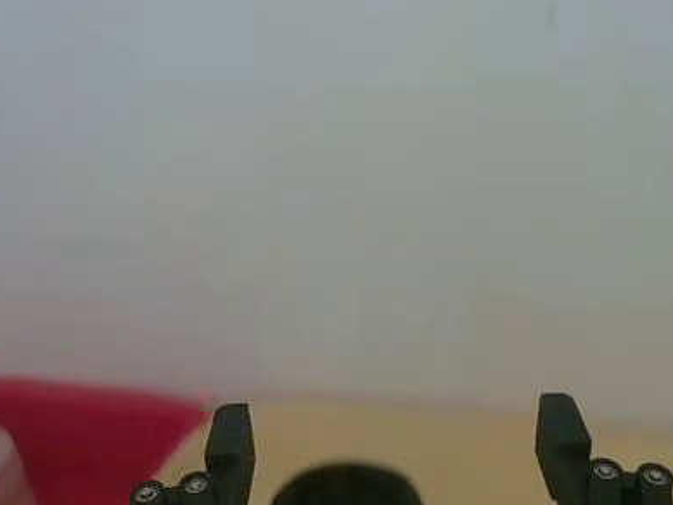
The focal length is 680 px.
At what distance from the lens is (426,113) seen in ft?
1.005

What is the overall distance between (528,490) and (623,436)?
2.37 inches

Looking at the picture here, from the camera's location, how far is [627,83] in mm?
277

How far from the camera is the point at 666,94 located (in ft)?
0.901

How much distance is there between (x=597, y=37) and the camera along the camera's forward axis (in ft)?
0.890

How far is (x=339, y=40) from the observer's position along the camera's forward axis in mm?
300

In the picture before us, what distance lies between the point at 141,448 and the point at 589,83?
31.9 centimetres

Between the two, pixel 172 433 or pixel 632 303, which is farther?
pixel 172 433

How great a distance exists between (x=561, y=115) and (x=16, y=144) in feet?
0.921

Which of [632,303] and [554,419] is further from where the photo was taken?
[632,303]

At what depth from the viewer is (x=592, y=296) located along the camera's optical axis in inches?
12.94

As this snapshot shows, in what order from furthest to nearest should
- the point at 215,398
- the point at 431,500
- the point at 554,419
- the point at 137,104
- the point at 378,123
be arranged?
the point at 215,398
the point at 431,500
the point at 137,104
the point at 378,123
the point at 554,419

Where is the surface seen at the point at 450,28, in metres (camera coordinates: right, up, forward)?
(0.048, 0.094, 0.285)

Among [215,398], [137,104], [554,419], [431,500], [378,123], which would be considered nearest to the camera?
[554,419]

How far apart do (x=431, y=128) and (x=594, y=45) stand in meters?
0.077

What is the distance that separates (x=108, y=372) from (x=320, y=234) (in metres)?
0.181

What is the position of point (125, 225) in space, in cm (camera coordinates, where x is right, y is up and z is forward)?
(-11.6, 1.5, 38.2)

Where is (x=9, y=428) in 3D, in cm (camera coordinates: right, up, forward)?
(-20.5, -11.0, 43.0)

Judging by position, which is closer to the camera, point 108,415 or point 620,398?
point 620,398

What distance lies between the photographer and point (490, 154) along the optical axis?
12.11 inches

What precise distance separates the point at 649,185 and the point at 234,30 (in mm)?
198

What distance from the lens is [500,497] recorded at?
370mm

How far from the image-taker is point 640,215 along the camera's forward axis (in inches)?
11.89
